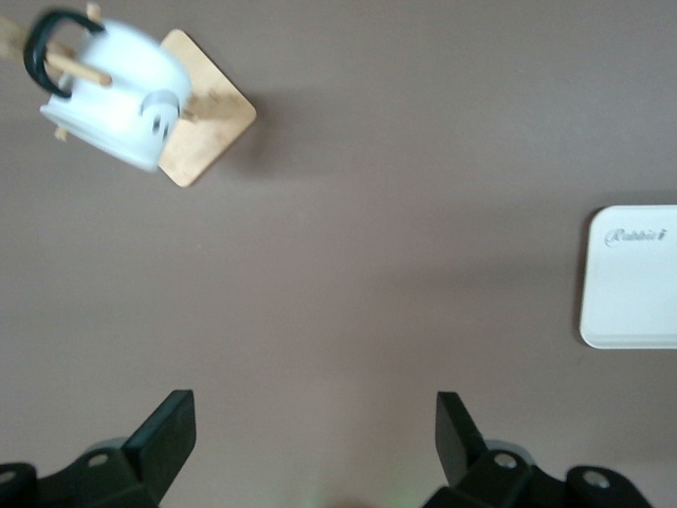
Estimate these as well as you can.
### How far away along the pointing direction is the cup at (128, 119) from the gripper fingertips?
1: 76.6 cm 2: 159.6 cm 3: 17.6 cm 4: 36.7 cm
3: 17.6 cm

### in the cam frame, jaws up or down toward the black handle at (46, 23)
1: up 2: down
1: up

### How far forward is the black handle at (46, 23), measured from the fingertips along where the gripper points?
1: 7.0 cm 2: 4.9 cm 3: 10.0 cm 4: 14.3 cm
4: 14.3 cm

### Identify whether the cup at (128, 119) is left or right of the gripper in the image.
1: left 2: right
1: left

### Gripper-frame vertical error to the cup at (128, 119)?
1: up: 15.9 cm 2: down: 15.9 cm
1: up: 15.9 cm

